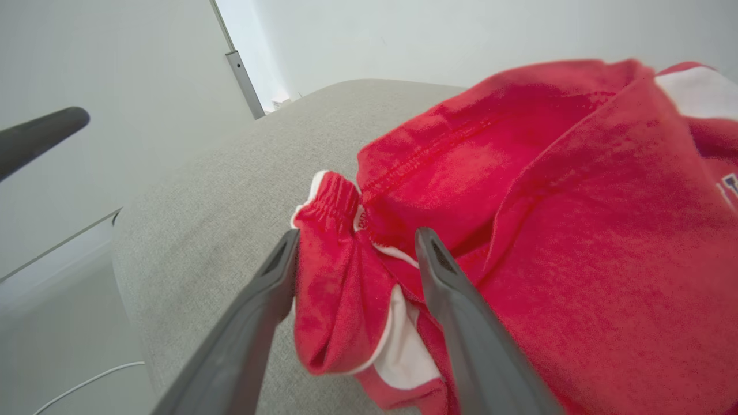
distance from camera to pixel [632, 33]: 361 mm
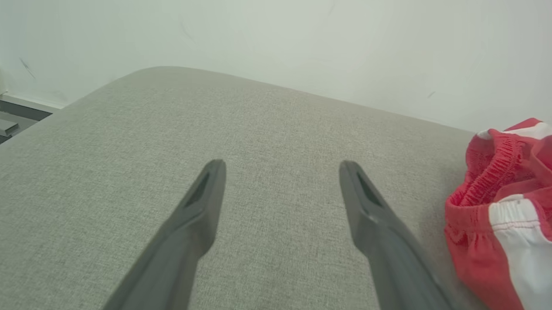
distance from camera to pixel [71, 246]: 192 mm
